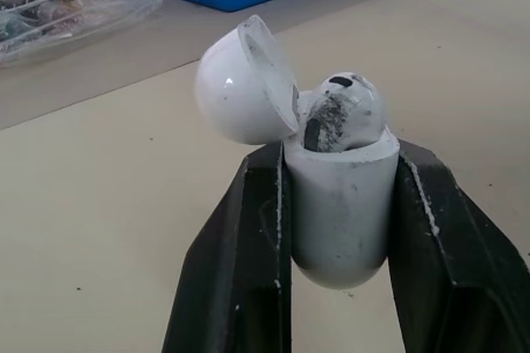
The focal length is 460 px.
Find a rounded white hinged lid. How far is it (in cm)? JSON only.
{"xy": [244, 84], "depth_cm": 7.0}
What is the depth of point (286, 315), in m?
0.06
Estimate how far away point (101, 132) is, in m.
0.26
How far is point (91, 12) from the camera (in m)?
0.38
